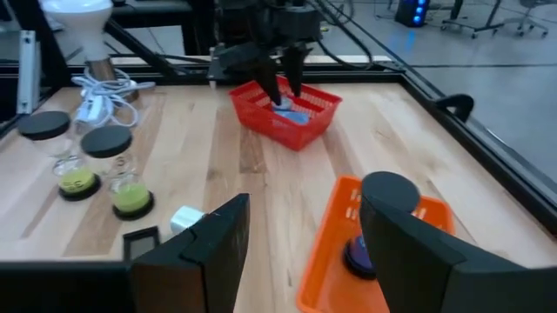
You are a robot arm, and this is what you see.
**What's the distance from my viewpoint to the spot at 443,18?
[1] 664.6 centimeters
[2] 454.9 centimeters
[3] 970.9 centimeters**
[2]

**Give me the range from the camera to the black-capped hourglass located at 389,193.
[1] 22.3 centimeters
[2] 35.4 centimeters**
[1]

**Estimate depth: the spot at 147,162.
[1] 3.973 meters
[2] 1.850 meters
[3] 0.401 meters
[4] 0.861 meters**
[3]

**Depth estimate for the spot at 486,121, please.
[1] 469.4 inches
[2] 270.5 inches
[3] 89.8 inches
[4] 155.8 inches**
[3]

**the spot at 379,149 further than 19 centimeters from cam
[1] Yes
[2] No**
[1]

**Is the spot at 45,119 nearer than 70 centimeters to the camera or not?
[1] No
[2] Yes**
[2]

